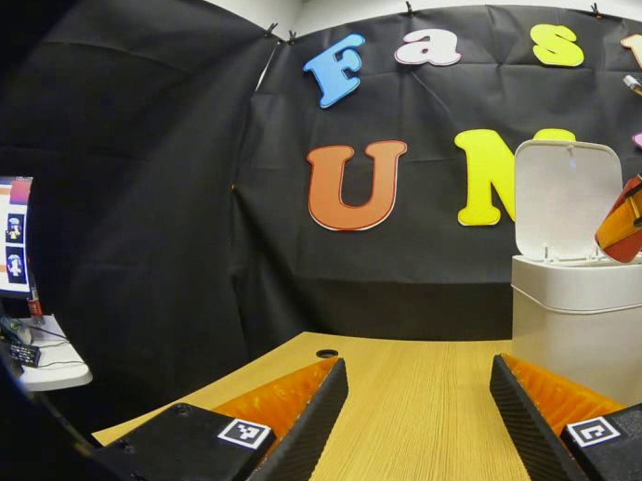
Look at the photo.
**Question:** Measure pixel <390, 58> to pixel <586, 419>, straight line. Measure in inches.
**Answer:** Roughly 40.6 in

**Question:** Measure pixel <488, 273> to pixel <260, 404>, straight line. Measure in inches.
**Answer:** Roughly 26.5 in

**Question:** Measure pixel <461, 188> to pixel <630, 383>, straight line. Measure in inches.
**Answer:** Roughly 24.7 in

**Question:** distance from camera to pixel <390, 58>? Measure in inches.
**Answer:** Roughly 30.3 in

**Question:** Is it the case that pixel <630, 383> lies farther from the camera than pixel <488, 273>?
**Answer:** No

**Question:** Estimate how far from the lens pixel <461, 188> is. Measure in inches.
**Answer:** Roughly 26.4 in

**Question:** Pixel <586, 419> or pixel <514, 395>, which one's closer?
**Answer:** Pixel <586, 419>

